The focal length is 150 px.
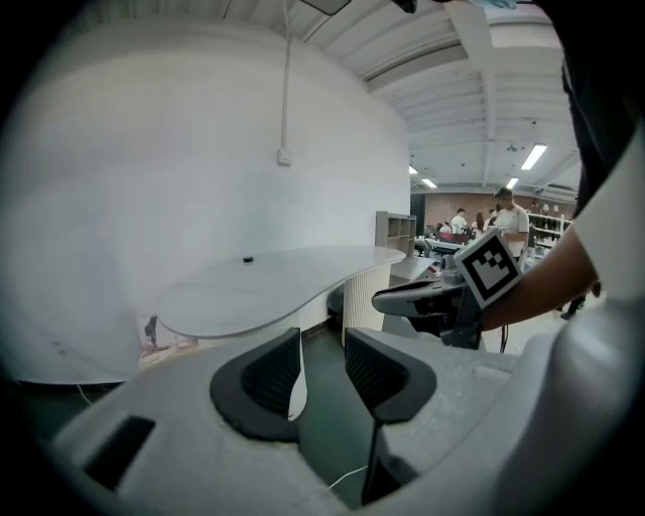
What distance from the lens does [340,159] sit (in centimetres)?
109.5

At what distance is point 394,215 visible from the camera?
5.150 ft

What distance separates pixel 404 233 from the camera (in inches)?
72.19

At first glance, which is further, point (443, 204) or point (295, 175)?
point (443, 204)

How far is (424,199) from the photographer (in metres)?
2.26

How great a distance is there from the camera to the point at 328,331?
4.122 ft

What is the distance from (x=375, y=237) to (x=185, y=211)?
5.131 feet

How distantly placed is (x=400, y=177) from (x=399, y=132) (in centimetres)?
71.4

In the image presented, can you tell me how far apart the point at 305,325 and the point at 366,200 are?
1.24m

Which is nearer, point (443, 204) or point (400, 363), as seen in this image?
point (400, 363)

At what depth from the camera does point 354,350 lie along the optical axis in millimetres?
94

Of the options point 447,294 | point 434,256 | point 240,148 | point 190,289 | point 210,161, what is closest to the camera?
point 447,294

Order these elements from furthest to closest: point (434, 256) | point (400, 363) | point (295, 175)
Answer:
1. point (434, 256)
2. point (295, 175)
3. point (400, 363)

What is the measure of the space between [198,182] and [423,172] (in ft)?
20.38

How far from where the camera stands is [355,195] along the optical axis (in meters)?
1.27

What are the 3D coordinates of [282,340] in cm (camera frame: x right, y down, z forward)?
(-2.6, 5.5, 8.9)

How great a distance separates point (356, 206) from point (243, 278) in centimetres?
111.0

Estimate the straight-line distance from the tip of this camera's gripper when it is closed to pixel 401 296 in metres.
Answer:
0.11

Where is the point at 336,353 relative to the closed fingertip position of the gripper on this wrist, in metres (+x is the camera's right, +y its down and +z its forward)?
(0.086, 0.675, 0.908)

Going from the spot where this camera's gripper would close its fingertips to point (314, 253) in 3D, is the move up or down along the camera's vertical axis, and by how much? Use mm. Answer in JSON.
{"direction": "up", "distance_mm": 66}

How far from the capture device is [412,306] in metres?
0.17

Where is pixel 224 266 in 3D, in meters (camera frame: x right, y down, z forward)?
(-0.469, 0.052, 0.646)

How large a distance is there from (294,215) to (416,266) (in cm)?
159.0

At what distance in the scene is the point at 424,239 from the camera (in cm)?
363.3

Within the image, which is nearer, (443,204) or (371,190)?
(371,190)

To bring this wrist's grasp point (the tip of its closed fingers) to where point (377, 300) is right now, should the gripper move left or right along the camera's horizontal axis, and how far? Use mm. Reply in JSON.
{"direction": "right", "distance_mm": 65}

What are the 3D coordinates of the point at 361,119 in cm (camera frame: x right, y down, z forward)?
(37.1, -133.6, 117.3)
